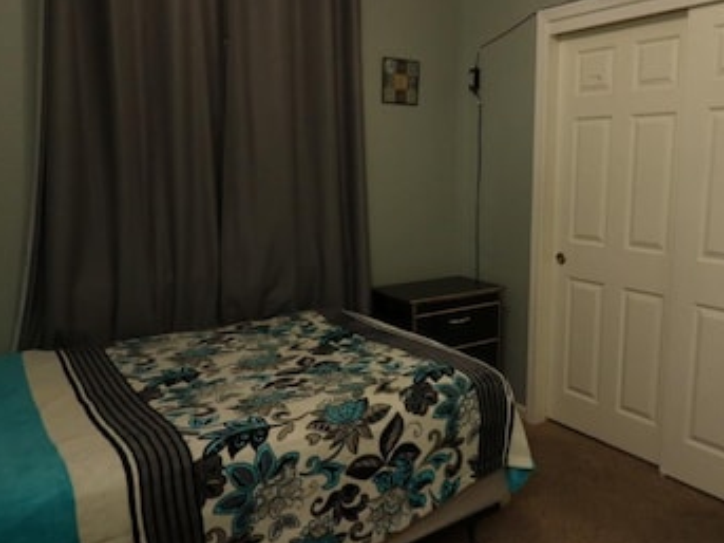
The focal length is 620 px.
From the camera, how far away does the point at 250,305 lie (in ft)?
9.57

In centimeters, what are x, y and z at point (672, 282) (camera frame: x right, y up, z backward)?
(133, -4, -252)

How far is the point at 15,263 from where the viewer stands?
2.57 m

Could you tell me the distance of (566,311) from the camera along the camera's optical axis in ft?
10.1

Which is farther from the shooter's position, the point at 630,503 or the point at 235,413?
the point at 630,503

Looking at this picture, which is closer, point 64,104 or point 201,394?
point 201,394

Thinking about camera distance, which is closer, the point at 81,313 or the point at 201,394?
the point at 201,394

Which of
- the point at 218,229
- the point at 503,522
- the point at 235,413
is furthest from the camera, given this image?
the point at 218,229

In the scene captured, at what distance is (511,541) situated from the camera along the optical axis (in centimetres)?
225

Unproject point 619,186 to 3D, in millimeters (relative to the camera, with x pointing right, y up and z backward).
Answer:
(1193, 391, -2739)

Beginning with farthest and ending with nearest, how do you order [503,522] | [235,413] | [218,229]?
[218,229] → [503,522] → [235,413]

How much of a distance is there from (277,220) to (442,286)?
978mm

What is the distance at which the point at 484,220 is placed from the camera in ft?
11.2

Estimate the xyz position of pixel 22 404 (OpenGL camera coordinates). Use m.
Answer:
(-1.01, -0.40, -2.00)

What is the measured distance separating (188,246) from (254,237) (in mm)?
290

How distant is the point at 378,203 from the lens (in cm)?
334

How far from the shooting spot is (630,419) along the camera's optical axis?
2.82 m

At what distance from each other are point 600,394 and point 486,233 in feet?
3.47

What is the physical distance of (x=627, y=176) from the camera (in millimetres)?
2695

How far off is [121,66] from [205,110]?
35 cm

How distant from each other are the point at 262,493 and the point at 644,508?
1625 mm

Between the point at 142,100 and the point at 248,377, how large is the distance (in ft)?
4.04

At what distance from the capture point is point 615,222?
9.10 feet
